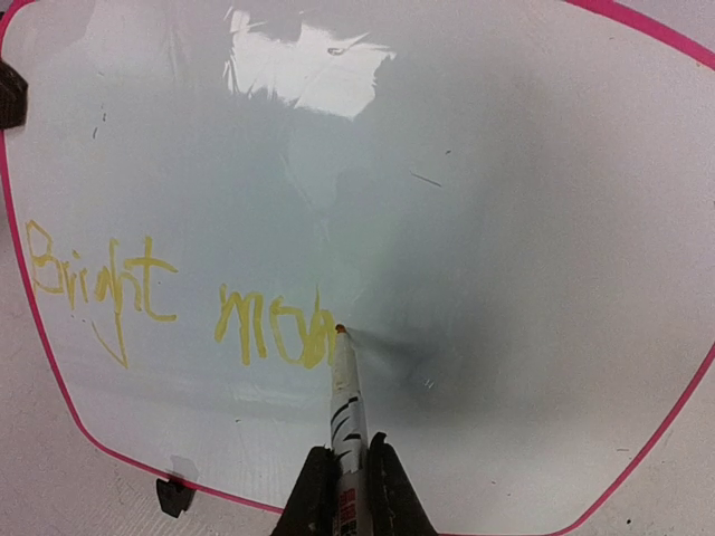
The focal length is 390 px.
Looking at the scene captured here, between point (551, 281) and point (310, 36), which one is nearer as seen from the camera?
point (310, 36)

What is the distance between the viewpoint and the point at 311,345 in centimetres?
15.0

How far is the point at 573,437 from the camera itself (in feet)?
0.521

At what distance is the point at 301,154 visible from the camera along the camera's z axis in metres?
0.117

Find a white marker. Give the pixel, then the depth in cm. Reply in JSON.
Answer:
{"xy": [346, 398], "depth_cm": 10.6}

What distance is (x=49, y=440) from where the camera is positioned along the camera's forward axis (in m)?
0.232

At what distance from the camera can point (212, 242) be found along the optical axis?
0.135m

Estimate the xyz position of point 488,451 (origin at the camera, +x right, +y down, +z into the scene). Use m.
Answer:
(0.069, 0.090, 0.167)

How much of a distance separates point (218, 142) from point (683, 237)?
0.174m

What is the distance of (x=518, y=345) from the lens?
0.453 ft

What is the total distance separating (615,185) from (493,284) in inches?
2.19

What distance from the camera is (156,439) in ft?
0.658

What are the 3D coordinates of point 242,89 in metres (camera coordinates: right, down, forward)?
(-0.033, -0.057, 0.109)

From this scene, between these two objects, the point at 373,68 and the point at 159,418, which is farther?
the point at 159,418

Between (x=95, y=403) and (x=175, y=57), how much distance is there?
0.207 metres

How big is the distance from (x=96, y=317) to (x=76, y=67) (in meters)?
0.117

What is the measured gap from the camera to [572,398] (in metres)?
0.148
